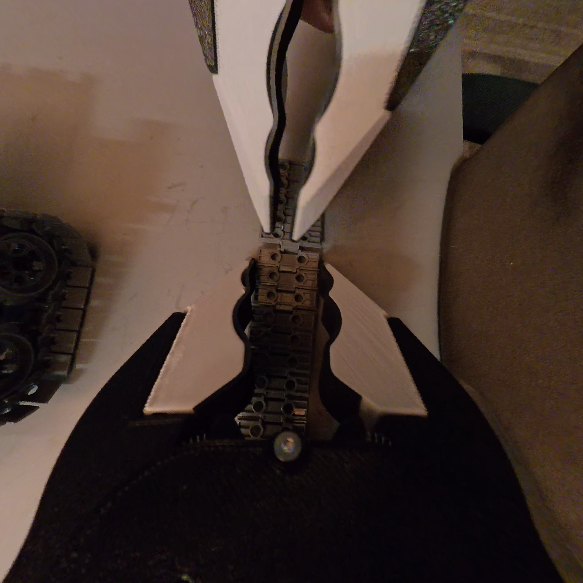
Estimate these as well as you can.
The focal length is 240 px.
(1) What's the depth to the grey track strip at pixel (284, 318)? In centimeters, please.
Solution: Close to 14.3 centimeters.
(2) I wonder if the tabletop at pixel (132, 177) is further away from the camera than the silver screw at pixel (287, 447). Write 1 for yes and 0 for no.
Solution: 1
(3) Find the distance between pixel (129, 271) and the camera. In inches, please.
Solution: About 5.8 inches.
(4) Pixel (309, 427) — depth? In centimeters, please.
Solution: Roughly 14.0 centimeters.
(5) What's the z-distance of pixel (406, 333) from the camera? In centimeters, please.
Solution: Somewhere near 8.7 centimeters.
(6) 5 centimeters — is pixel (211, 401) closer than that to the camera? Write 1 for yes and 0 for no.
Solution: 0
